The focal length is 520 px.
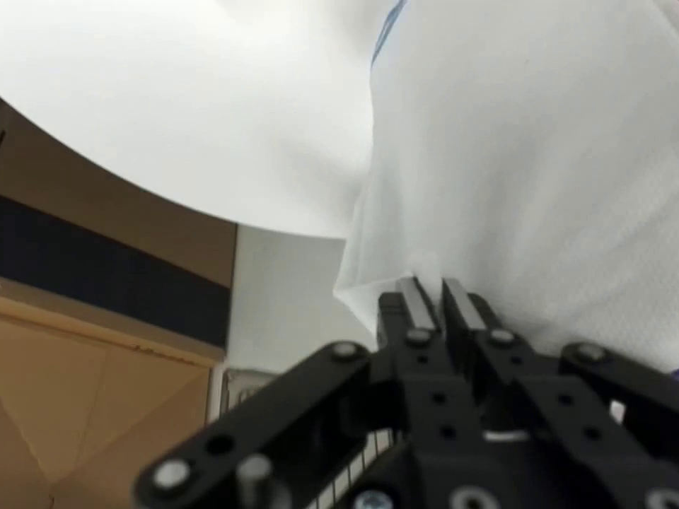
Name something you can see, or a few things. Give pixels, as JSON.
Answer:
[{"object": "white towel", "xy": [552, 155]}]

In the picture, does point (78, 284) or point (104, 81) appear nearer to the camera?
point (104, 81)

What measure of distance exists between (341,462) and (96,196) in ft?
3.75

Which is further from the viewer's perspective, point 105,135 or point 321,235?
point 321,235

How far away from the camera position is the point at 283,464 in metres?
0.09

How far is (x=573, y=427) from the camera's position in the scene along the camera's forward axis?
9.1cm

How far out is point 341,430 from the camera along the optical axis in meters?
0.12

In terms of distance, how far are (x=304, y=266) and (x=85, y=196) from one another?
490mm

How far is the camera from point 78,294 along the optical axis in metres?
1.01

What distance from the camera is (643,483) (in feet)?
0.25

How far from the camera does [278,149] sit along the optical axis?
0.62 metres

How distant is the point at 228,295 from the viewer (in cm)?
127.1

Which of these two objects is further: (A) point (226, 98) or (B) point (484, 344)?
(A) point (226, 98)

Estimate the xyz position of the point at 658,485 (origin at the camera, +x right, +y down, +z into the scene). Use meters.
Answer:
(0.046, 0.033, 0.075)

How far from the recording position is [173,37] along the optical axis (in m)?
0.49

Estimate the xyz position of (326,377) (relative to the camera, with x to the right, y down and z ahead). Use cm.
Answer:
(-0.3, 2.6, 11.0)

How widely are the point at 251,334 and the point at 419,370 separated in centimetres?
109.4
